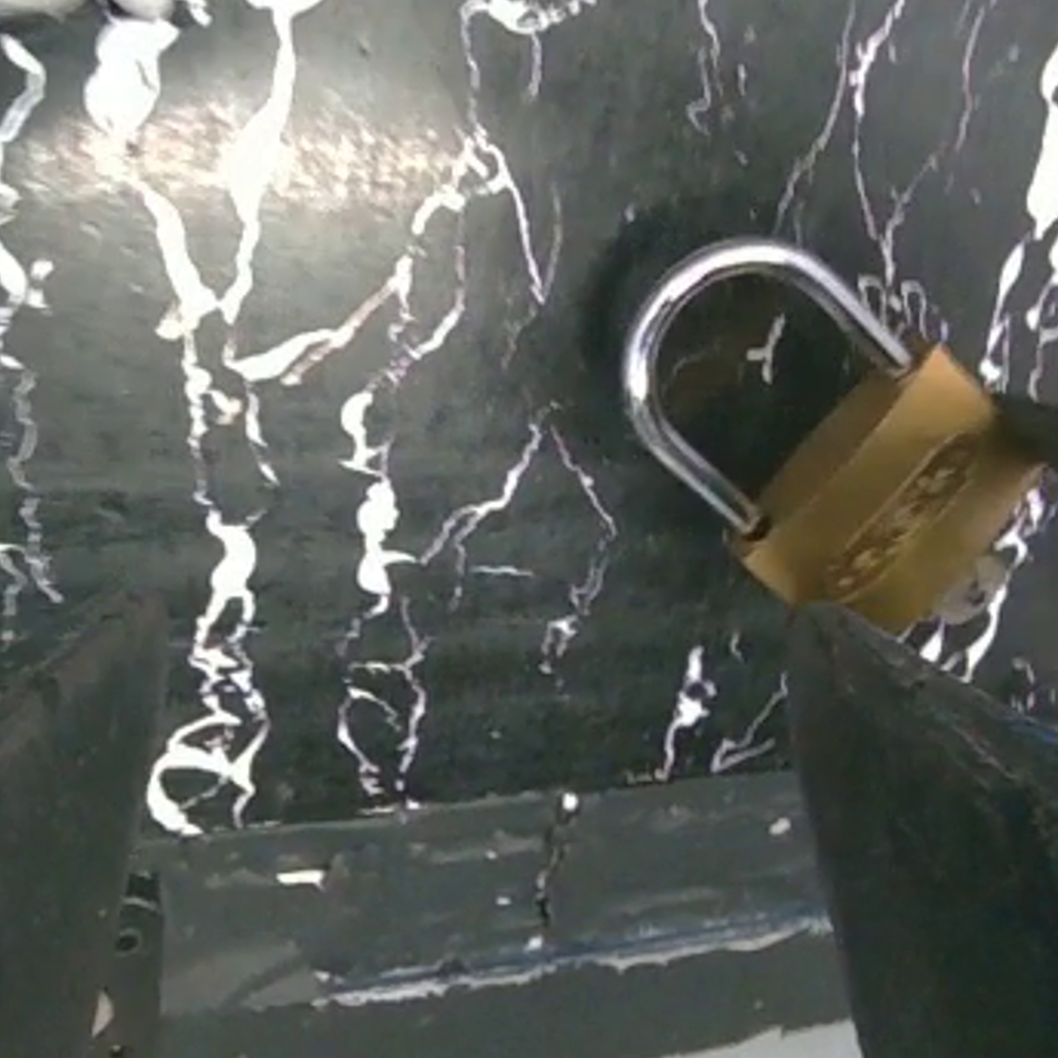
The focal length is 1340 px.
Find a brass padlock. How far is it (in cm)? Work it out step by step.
Position in the image: (871, 524)
Endpoints: (723, 519), (899, 342)
Size in the image = √((899 − 723)² + (519 − 342)²) = 250 px
Actual size ≈ 6.0 cm
Depth = focal length × actual size ÷ size in the image = 1340 × 6.0 ÷ 250 = 32.2 cm
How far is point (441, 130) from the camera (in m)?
0.266
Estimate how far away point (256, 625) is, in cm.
30.7
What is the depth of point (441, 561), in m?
0.316
